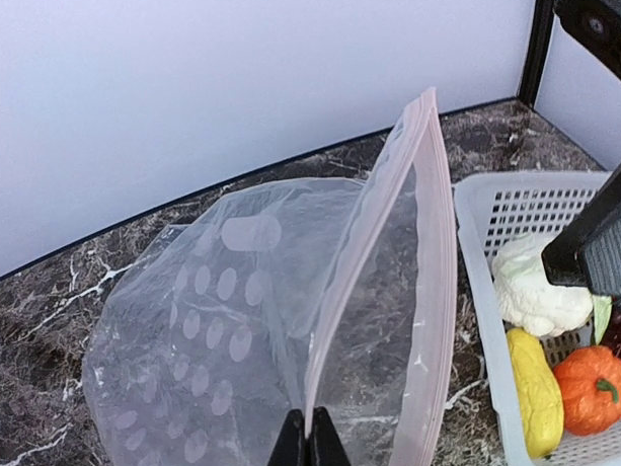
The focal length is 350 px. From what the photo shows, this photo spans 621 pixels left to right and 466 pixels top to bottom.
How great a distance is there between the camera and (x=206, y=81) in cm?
40.1

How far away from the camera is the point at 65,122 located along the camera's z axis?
0.356 metres

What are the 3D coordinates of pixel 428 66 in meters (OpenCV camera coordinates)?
(0.189, -0.265, 0.491)

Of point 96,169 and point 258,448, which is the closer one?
point 258,448

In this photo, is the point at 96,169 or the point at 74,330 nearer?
the point at 74,330

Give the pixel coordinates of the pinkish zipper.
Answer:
(365, 246)

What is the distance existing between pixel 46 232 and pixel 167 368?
1.128 feet

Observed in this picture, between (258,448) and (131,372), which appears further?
(131,372)

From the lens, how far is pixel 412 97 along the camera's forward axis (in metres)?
0.525

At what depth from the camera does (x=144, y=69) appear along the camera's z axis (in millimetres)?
358

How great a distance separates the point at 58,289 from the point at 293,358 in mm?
355

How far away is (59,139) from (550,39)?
32.94 inches

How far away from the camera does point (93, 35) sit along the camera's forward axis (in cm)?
30.2

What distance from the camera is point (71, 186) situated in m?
0.418

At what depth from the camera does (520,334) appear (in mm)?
249

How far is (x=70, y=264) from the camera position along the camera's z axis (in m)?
0.425

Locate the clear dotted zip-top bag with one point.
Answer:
(238, 327)

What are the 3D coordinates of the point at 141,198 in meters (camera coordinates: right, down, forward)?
(-0.253, -0.053, 0.478)

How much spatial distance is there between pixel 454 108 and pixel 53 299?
28.45 inches
